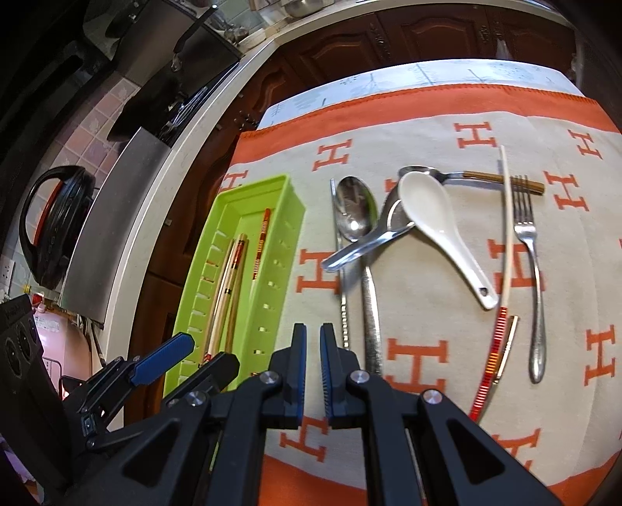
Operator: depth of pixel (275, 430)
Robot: 0.179m
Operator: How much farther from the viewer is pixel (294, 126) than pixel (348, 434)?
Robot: 0.183m
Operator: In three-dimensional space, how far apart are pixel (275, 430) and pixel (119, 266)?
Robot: 0.343m
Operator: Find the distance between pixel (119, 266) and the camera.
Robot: 0.297m
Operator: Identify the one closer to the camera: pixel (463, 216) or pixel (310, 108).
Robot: Pixel (463, 216)
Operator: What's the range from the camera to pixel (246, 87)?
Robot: 0.463m
